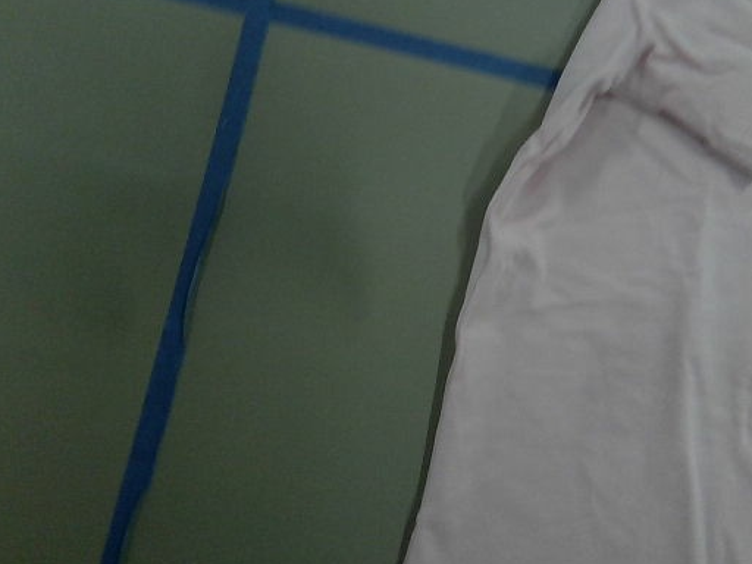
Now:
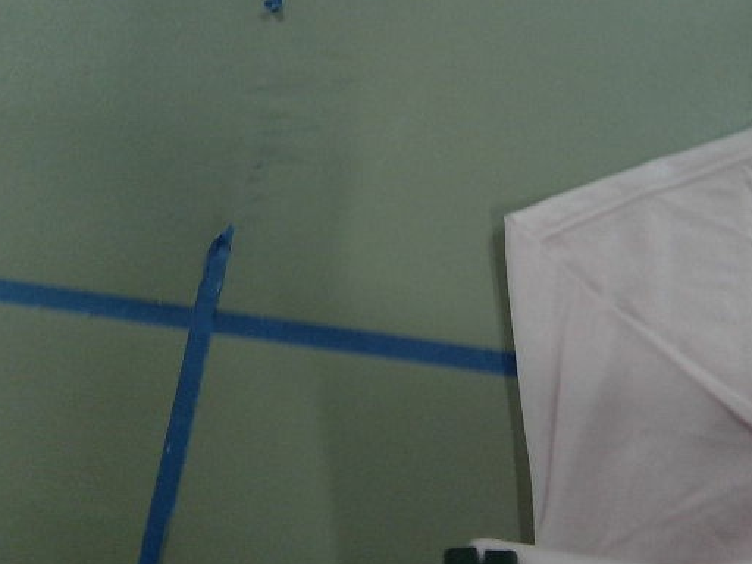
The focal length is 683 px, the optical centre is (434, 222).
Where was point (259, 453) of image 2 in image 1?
[315, 138]
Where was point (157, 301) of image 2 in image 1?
out of view
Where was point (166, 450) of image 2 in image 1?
[221, 126]
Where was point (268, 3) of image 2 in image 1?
out of view
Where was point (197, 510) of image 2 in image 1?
[252, 185]
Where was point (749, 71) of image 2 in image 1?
out of view
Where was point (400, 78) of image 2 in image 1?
out of view
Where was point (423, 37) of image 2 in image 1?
out of view
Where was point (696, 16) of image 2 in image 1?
out of view
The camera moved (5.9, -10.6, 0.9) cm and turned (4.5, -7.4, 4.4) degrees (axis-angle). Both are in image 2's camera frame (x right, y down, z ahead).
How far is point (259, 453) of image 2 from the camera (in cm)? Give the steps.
Same point in image 1: (315, 138)
Lens distortion: small
With the camera's turn undone = (315, 138) rotated by (-4.5, 7.4, -4.4) degrees = (401, 199)
Disparity in y = 199 - 453 = -254 px
Pixels from centre = 199 - 222 = -23 px
Depth = (focal length * move down - pixels from centre * move ahead) / disparity = (683 * (-10.6) - (-23) * 0.9) / (-254) = (-7239.8 - (-20.7)) / (-254) = -7219.1 / (-254) = 28.4 cm
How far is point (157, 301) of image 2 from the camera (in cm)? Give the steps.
Same point in image 1: out of view, so can't triangulate
Depth by eye: about 29.9 cm
